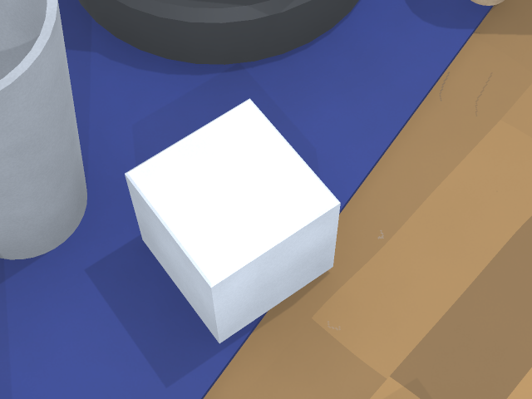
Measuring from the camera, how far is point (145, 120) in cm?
39.8

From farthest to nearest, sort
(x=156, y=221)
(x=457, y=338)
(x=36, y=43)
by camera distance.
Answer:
(x=457, y=338)
(x=156, y=221)
(x=36, y=43)

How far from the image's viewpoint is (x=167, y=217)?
1.043ft

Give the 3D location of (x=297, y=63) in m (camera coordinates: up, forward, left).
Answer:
(0.057, 0.411, -0.013)

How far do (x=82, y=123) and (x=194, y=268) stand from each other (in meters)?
0.113

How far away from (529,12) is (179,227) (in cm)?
20.2

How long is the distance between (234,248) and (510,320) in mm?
113

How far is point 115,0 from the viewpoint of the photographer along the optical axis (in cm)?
38.9

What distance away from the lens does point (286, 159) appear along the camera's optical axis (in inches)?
12.92

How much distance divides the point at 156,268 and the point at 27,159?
3.10 inches

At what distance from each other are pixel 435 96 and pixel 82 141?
0.146 metres

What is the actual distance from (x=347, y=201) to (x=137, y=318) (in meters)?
0.092

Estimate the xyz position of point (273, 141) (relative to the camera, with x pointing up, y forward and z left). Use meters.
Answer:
(0.020, 0.331, -0.002)

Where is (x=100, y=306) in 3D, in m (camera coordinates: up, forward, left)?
(-0.039, 0.359, 0.061)

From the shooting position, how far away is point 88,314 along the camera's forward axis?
35.7 cm

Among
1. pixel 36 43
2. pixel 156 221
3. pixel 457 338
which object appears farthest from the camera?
pixel 457 338

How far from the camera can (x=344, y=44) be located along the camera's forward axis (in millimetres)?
415

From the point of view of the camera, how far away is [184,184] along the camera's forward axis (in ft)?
1.062

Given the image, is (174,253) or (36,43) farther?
(174,253)

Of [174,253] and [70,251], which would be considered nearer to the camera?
[174,253]

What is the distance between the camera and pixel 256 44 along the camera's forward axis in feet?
1.303

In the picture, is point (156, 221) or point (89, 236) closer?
point (156, 221)

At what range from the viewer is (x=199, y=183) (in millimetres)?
324
